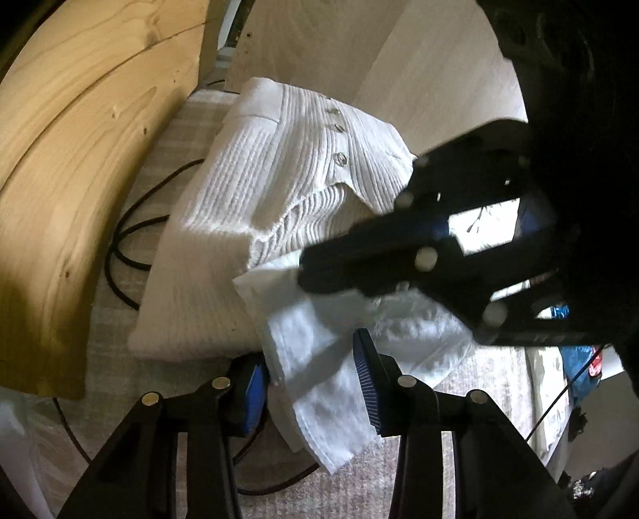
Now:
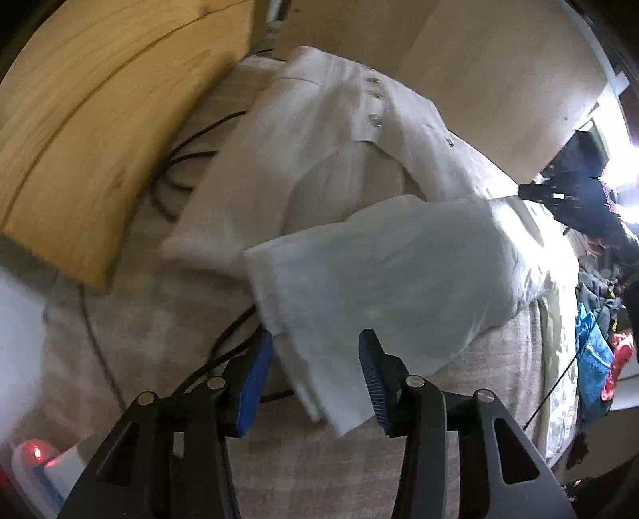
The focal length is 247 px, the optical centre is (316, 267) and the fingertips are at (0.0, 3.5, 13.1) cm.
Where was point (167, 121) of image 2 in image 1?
[114, 182]
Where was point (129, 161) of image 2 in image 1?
[75, 242]
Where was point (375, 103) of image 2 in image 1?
[337, 139]
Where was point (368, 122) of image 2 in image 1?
[332, 163]
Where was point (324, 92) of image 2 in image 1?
[282, 129]
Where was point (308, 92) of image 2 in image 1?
[265, 131]
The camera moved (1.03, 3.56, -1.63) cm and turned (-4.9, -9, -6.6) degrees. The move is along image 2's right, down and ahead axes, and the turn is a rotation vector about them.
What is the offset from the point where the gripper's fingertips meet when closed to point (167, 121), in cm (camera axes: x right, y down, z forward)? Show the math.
Match in image 1: (114, 182)
Lens distortion: too large to triangulate
Estimated depth ≈ 14.9 cm
Right of the camera ≈ -12.2 cm
Down from the camera ≈ -11.9 cm
From the fingertips = (right, down, depth) − fingertips = (-12.2, -11.9, 14.9) − (0.0, 3.5, 13.1) = (-12.2, -15.4, 1.8) cm
Would the fingertips close on that exact spot? no
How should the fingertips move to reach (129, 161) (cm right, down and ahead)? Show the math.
Match in image 1: (75, 242)
Lens distortion: too large to triangulate
Estimated depth ≈ 12.2 cm
Right of the camera ≈ -12.9 cm
Down from the camera ≈ -7.3 cm
From the fingertips = (right, down, depth) − fingertips = (-12.9, -7.3, 12.2) − (0.0, 3.5, 13.1) = (-12.9, -10.8, -0.9) cm
Would the fingertips close on that exact spot? no
